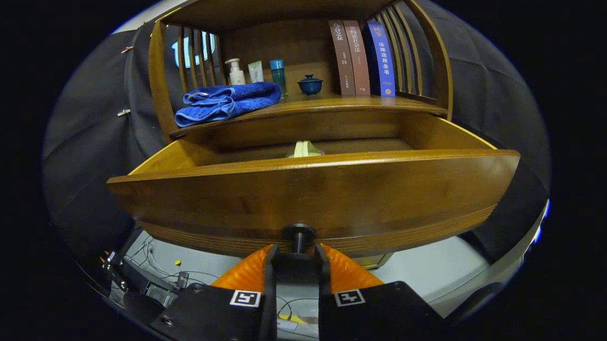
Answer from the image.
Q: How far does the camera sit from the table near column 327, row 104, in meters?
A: 0.263 m
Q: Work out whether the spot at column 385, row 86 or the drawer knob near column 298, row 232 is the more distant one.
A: the spot at column 385, row 86
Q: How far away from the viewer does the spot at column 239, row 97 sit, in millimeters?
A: 268 mm
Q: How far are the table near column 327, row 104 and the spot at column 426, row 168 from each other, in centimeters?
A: 20.7 cm
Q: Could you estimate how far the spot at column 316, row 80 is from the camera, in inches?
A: 16.3 in
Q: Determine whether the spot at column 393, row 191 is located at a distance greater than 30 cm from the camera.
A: no
